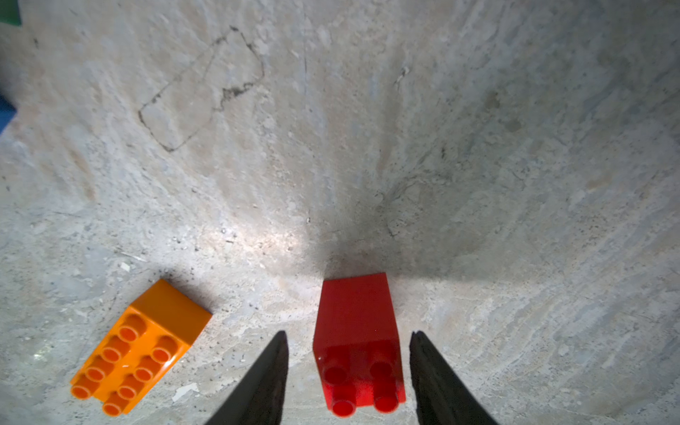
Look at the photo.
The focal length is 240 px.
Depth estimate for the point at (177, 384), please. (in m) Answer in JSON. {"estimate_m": 0.147}
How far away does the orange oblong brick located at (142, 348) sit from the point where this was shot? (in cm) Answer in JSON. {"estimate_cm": 11.3}
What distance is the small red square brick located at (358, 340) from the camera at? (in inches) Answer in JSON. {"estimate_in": 3.3}
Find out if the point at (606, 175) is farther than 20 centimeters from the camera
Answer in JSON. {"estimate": false}
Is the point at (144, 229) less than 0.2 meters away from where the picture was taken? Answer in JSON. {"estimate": true}
